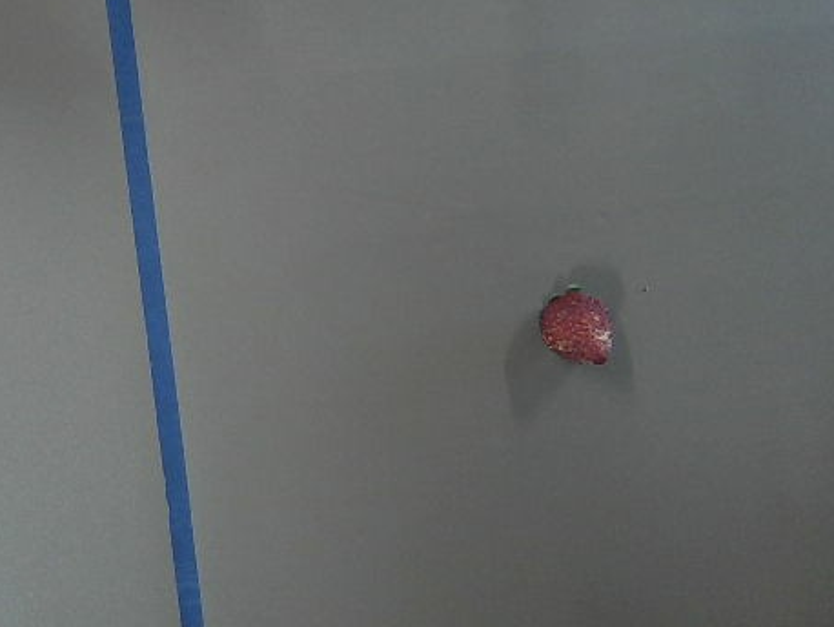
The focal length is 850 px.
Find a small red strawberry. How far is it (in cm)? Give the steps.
Position in the image: (574, 319)
Edge pixels: (577, 287), (577, 361)
Apparent span = 361 - 287 = 74 px
Actual span: about 3.3 cm
Depth = focal length * actual span / apparent span = 850 * 3.3 / 74 = 37.9 cm
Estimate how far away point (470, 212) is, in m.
0.381
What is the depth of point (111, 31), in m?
0.359
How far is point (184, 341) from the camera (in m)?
0.369
